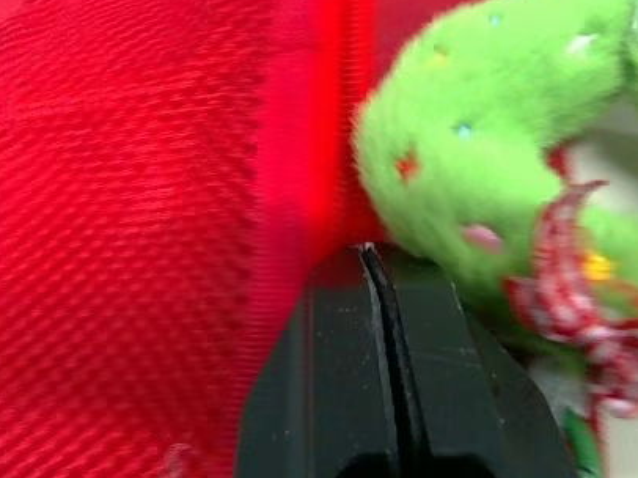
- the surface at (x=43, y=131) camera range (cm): 13.4
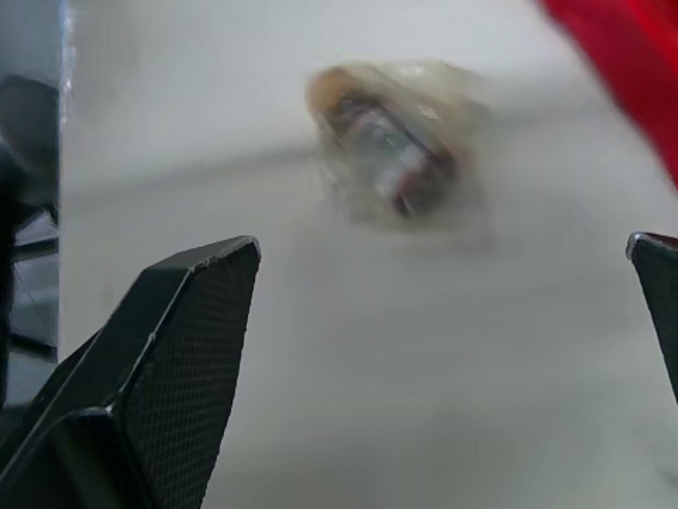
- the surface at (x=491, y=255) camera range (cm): 18.1
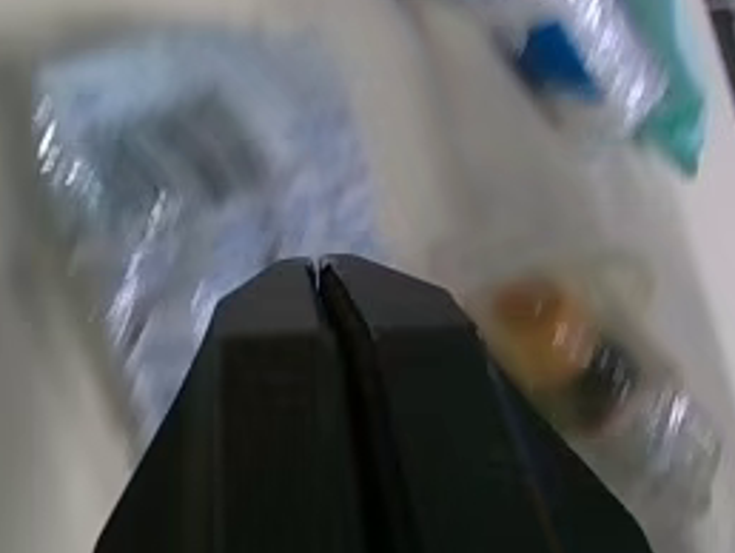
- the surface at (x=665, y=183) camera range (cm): 46.2
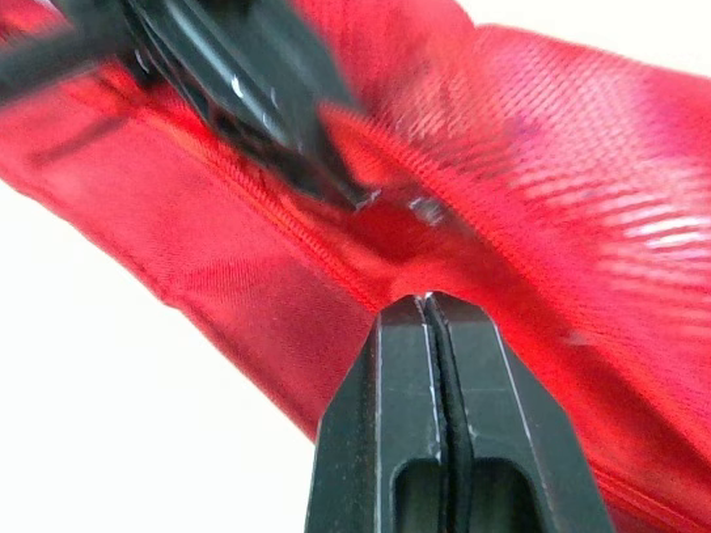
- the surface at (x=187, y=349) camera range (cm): 12.8
